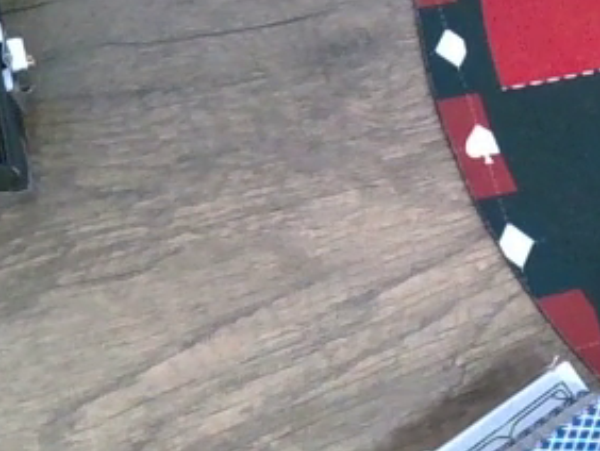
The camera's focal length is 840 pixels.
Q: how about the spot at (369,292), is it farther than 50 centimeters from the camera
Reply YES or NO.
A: NO
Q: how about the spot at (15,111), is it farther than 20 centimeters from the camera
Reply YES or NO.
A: YES
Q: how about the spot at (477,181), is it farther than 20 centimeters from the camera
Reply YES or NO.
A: YES
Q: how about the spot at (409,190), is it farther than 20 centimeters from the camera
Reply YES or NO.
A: YES
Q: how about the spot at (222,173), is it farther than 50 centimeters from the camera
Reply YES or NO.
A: NO
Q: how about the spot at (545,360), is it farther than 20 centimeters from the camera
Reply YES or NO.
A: YES
